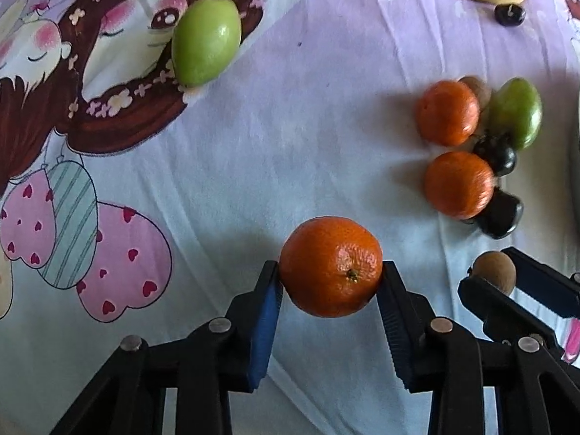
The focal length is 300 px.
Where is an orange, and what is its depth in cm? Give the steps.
Pixel: (332, 259)
Endpoints: (279, 263), (381, 270)
Span in pixels = sqrt((381 - 279)^2 + (270 - 263)^2) = 102 px
True span ≈ 3.7 cm
Depth = focal length * true span / span in pixels = 300 * 3.7 / 102 = 10.9 cm
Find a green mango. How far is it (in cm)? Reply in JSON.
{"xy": [516, 105], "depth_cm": 15.0}
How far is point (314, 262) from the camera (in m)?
0.099
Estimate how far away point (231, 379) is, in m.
0.062
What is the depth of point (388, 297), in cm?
9.5
